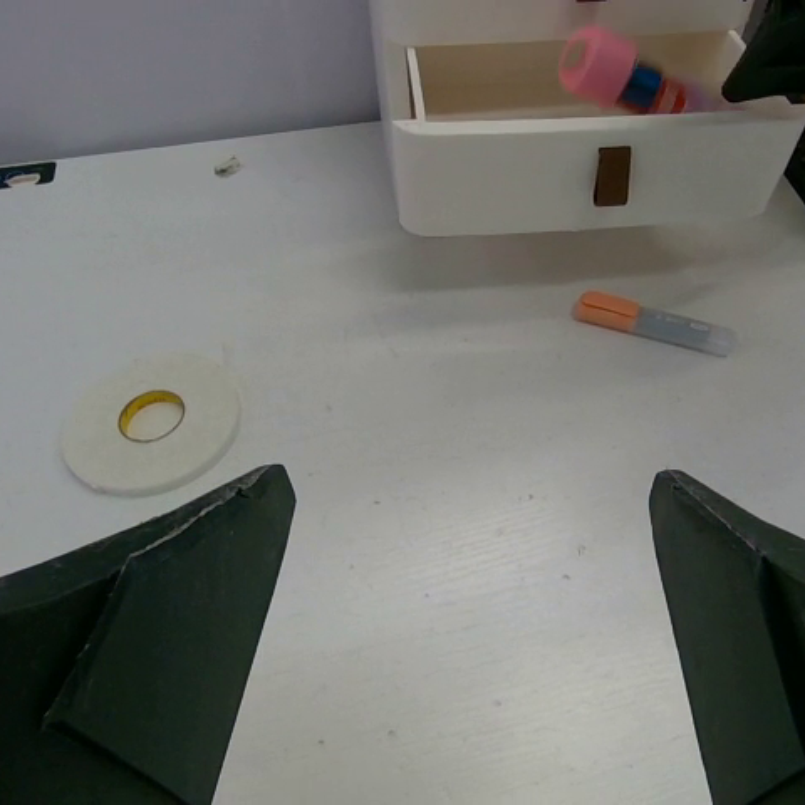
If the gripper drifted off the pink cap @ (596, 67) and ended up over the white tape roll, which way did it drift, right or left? Left.
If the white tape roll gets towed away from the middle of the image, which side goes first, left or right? Left.
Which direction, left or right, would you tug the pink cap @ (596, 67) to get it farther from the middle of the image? Right.
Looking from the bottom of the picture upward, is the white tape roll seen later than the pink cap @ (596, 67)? No.
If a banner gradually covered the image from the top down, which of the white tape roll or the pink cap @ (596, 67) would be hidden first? The pink cap.
